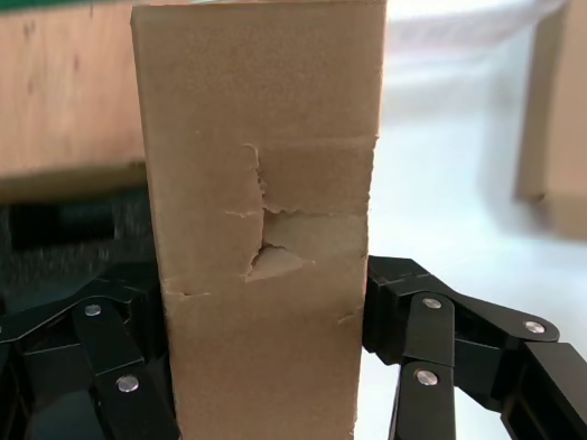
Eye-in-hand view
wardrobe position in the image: not in frame
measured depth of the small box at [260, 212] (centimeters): 12.2
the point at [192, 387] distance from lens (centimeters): 13.8
